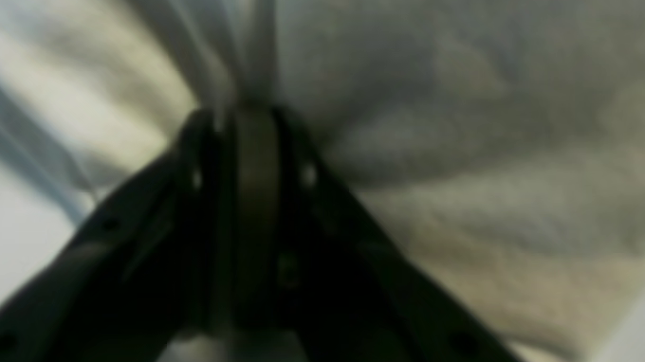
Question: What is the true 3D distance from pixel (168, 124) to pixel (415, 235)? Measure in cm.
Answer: 5.8

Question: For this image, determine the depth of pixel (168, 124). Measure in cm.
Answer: 11.1

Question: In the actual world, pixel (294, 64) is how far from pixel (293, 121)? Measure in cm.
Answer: 1.1

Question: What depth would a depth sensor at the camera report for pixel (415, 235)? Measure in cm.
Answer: 11.1

